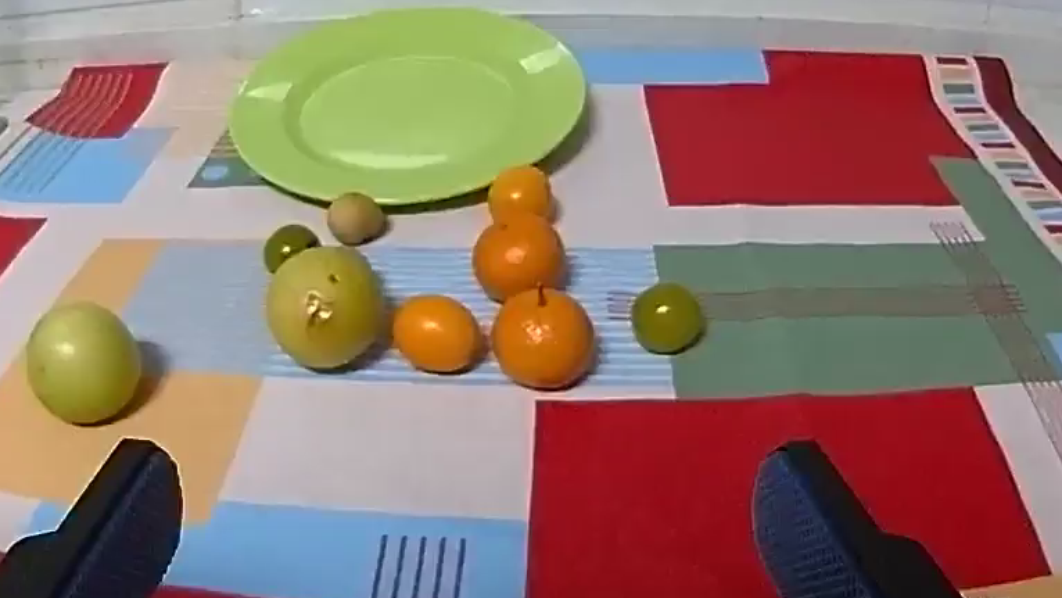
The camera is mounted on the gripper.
1. Which border of the image, right or left, is farther from the green apple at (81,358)?
right
2. After turning this image a quarter turn clockwise, is the larger yellow-green fruit at (319,308) above or below the green apple?
below
3. A vertical line starts at the photo's centre and slides sideways. To reach a side edge without ever crossing the larger yellow-green fruit at (319,308), which way should it slide, left or right?
right
